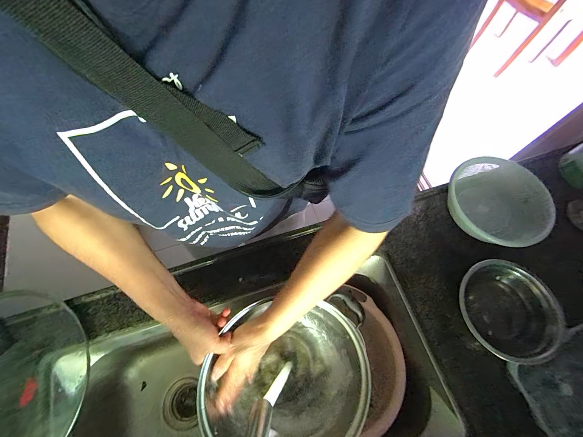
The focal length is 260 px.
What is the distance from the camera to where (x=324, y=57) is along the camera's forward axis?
0.142m

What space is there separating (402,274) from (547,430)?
1.111 feet

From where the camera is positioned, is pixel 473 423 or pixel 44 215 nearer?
pixel 44 215

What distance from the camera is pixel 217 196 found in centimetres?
28.3

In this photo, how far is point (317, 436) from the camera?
448 mm

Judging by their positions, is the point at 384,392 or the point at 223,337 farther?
the point at 384,392

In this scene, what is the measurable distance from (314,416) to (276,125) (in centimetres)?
50.9

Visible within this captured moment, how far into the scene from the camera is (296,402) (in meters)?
0.477

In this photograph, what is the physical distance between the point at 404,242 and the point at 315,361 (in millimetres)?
323

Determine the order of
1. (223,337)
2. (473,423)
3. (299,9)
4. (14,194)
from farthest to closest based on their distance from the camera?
(473,423)
(223,337)
(14,194)
(299,9)

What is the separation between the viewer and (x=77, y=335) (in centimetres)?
50.9

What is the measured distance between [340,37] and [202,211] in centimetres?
26.6

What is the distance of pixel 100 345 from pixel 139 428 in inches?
9.49

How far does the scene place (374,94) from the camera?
15.9cm

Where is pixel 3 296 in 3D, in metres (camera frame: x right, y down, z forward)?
(-0.665, 0.180, 0.597)

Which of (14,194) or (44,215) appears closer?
(14,194)

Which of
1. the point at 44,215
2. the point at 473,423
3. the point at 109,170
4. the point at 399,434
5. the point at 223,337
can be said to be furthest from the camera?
the point at 399,434

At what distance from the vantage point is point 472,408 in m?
0.472

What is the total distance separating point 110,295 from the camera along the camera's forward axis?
537 mm

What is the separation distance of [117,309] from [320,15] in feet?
2.031

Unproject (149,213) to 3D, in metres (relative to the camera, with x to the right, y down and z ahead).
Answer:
(-0.155, -0.006, 0.283)

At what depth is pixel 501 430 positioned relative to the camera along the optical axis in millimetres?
454

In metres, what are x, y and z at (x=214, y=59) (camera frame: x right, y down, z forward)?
(-0.046, -0.094, 0.153)
